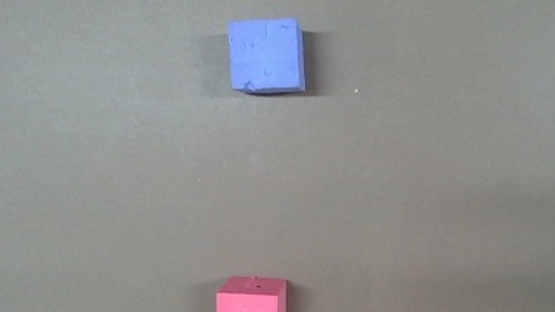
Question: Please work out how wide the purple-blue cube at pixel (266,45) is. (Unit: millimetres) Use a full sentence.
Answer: For the purple-blue cube at pixel (266,45), the width is 64 mm.

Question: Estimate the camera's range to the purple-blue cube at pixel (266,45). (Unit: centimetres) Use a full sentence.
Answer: Along the camera's viewing axis, the purple-blue cube at pixel (266,45) is 49.8 cm out.

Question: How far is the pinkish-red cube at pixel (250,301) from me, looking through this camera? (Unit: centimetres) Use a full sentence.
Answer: The pinkish-red cube at pixel (250,301) appears at a camera distance of 54.5 cm.

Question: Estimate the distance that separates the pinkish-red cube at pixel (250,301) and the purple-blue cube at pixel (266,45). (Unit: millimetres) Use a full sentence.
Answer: The estimated distance from the purple-blue cube at pixel (266,45) to the pinkish-red cube at pixel (250,301) is 236 mm.

